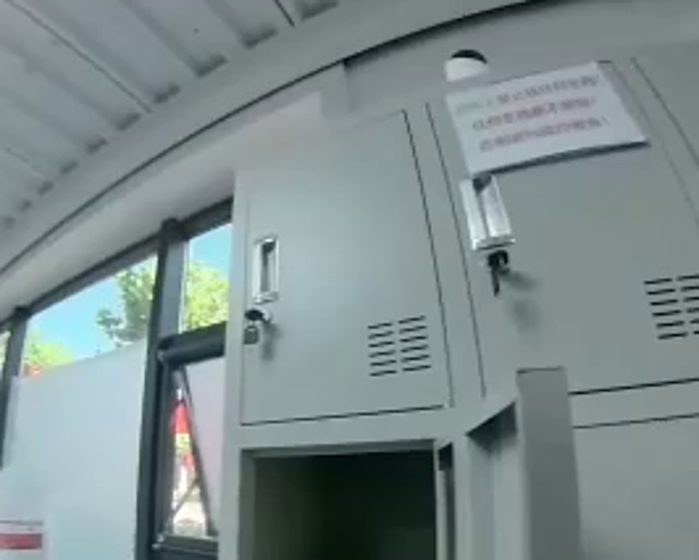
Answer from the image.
1. How far is pixel [369, 80] from where the picture was taken? Report lengths in m. Just the number.
1.43
2. Guess how far pixel [19, 277] is from the lens. Report lengths in m. Just the number.
2.09
3. what is distance of pixel [576, 269] to the camera
Report lengths in m. Just the number.
0.41
4. Find the distance between pixel [429, 38] and pixel [576, 269]. Report lengths in m. Just the number.
1.31
5. Depth of pixel [74, 293] from the viewer? Report lengths in m. Just the number.
2.20
6. Say the depth of pixel [193, 366]. Report lengths in m. Just the number.
1.60
7. How far does pixel [193, 366] sit from pixel [369, 80]? Report lengths in m. Just the number.
1.32
8. What depth does the camera see pixel [384, 527] at? Report lengths in m. Just the number.
0.67
